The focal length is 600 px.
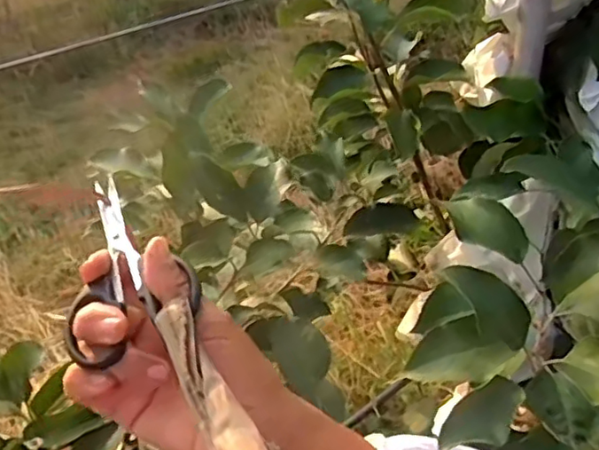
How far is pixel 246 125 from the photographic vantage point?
8.125ft

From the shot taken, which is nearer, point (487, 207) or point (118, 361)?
point (118, 361)

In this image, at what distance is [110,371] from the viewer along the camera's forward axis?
0.330 metres

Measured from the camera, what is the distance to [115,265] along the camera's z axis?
354 mm

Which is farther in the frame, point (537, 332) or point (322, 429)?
point (537, 332)

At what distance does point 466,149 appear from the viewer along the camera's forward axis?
68.7 cm

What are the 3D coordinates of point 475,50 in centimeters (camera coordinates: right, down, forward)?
(19.7, -19.5, 64.2)

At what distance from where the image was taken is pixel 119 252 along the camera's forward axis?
1.174 ft

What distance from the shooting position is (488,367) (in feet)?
1.126

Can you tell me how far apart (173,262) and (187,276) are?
0.46 inches

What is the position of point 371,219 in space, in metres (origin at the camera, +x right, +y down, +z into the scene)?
(0.082, -0.006, 0.668)

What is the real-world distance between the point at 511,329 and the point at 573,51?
305 millimetres

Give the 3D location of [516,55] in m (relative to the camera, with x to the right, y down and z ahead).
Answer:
(0.209, -0.163, 0.550)

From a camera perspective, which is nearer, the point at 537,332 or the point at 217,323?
the point at 217,323

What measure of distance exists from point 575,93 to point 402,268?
316 mm

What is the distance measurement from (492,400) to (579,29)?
0.374 meters

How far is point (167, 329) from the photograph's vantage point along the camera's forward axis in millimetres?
312

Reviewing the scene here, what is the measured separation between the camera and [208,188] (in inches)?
19.48

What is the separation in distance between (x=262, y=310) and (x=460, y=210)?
0.192m

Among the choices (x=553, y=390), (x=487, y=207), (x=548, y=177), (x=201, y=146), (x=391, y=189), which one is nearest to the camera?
(x=553, y=390)

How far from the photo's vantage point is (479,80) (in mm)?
626

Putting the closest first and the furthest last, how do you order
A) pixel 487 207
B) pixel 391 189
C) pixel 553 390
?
1. pixel 553 390
2. pixel 487 207
3. pixel 391 189

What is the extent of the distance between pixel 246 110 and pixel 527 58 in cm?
200.0
